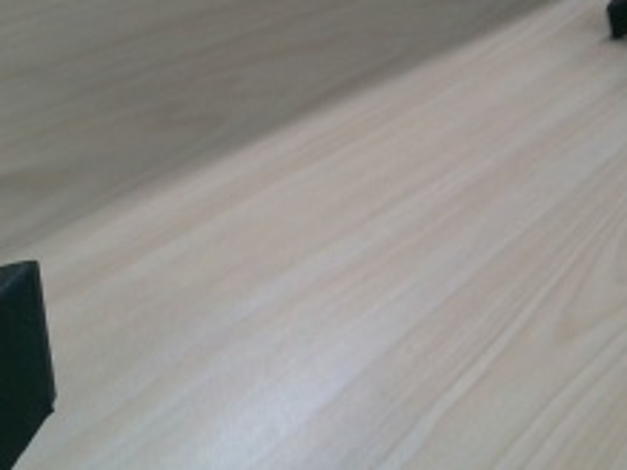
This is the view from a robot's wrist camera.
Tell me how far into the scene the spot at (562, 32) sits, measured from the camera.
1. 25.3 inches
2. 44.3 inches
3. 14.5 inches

3

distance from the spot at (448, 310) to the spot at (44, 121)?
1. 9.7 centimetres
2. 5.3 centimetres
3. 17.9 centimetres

3

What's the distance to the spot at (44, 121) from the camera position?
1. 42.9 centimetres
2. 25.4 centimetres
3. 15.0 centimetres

2

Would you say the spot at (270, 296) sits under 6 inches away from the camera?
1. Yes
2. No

2

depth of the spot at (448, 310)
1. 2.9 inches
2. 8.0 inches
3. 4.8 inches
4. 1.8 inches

2

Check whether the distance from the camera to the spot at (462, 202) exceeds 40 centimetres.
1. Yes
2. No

2

